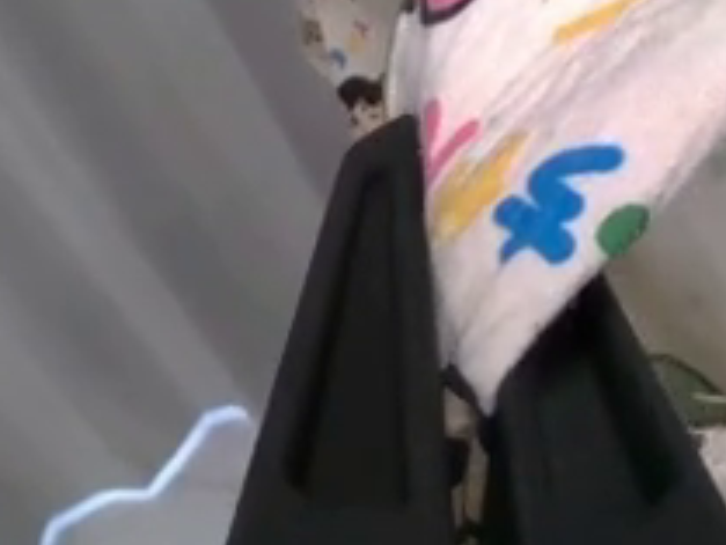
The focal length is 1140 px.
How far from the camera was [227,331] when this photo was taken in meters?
1.540

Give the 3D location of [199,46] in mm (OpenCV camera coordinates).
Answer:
(-194, -271, 1331)

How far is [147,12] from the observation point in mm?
1284

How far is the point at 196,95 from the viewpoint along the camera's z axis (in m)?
1.360

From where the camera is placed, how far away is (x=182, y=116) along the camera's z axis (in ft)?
4.486

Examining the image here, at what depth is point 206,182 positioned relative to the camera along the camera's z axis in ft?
4.687

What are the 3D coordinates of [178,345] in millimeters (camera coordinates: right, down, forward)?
(-246, 96, 1523)

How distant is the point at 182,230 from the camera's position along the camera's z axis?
4.734ft

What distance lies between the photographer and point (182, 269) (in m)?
1.465

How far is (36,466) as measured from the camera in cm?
152.8

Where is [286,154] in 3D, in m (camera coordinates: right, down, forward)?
(-0.098, -0.154, 1.450)

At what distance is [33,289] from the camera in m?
1.391
